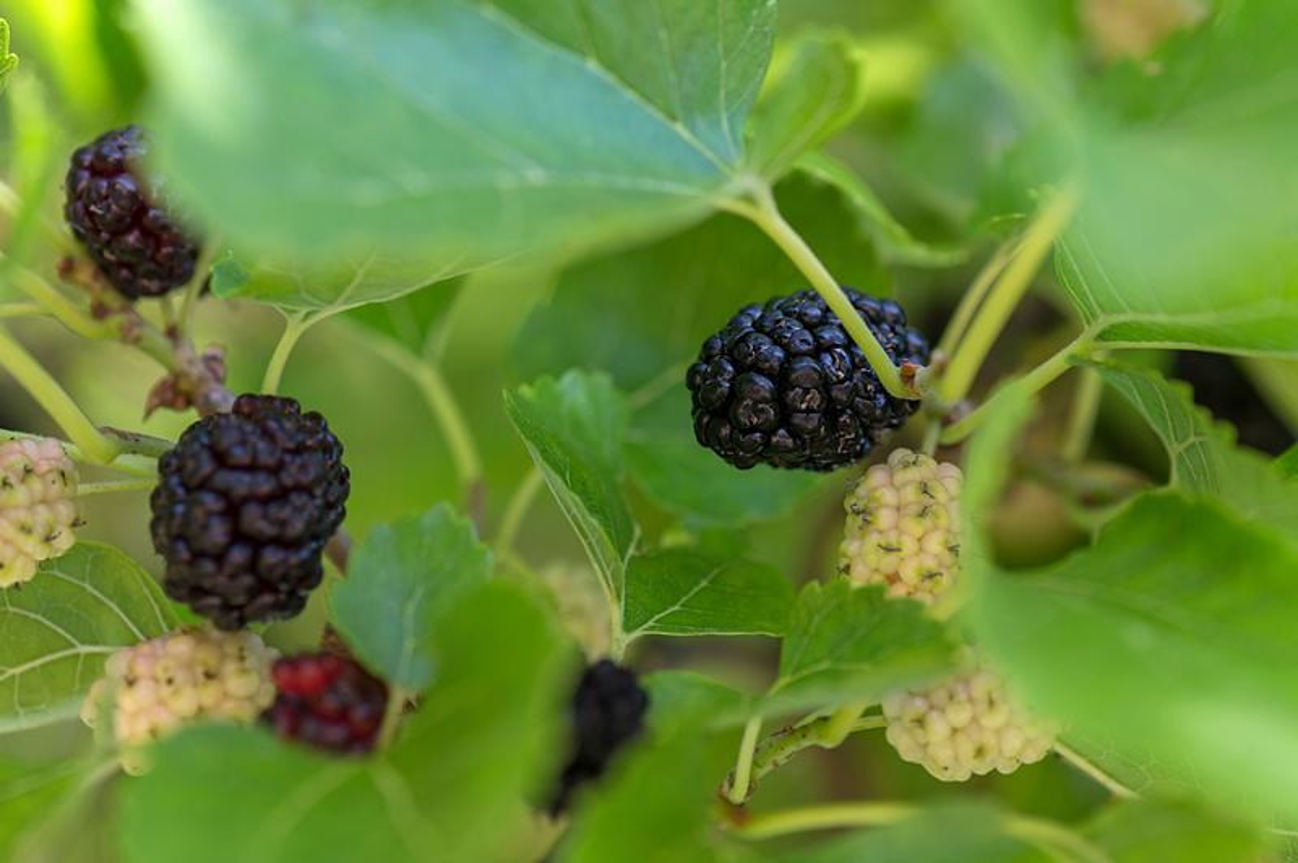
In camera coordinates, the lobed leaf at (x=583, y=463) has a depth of 127 millimeters.
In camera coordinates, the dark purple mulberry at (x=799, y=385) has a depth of 121 millimeters.
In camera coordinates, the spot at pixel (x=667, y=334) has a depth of 165 millimeters.
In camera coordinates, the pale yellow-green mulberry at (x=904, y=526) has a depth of 120 millimeters.
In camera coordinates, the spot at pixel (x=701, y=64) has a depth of 116 millimeters.
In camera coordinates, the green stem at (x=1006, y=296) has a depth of 131 millimeters.
